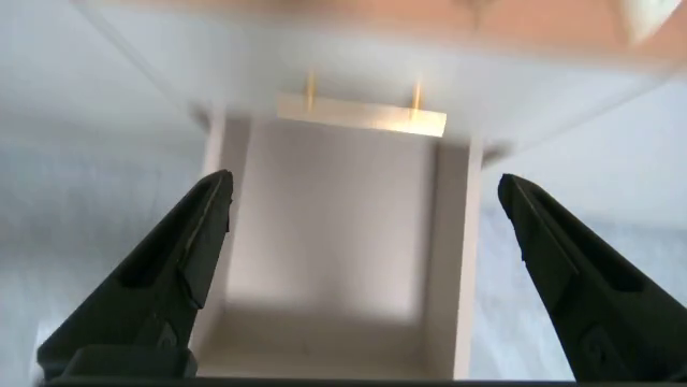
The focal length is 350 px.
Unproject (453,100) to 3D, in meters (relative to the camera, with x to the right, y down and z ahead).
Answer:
(0.104, -0.086, 0.328)

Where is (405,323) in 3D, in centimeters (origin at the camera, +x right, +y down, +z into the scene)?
(10.3, 21.2, 57.3)

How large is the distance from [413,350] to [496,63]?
47.1 cm

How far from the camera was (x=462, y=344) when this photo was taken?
44.4 centimetres

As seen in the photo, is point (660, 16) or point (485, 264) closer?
point (660, 16)

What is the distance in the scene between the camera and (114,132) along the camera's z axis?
0.559m

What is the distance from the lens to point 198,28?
9.47 inches

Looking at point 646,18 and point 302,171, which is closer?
point 646,18

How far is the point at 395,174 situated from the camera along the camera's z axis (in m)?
0.587

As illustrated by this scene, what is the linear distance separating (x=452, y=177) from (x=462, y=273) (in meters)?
0.142

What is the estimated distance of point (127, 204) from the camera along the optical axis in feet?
3.108

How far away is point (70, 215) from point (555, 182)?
1155 mm

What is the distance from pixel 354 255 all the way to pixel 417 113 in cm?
30.1

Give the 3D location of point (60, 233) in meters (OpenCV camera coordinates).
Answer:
(-0.751, 0.109, 0.934)

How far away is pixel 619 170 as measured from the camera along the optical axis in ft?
1.721

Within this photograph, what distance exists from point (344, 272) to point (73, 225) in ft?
2.660

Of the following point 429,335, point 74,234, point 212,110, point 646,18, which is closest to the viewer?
point 646,18

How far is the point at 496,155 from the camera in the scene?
492 millimetres

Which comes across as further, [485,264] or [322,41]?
[485,264]

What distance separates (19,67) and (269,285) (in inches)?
15.98

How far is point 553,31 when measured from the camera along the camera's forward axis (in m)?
0.203

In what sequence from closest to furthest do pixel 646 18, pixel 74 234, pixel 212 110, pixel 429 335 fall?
pixel 646 18 → pixel 212 110 → pixel 429 335 → pixel 74 234

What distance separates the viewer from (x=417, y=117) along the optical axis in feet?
1.100
